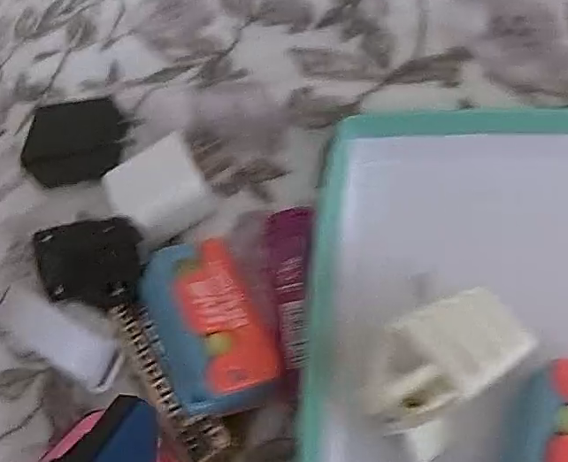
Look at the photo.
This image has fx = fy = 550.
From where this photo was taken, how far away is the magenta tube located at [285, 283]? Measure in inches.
8.6 in
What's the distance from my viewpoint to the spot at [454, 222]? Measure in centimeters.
21.8 cm
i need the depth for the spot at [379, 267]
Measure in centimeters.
21.8 cm
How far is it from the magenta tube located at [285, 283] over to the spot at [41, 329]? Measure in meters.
0.101 m
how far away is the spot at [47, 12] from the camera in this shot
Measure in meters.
0.404 m
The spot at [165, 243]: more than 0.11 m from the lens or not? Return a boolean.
true
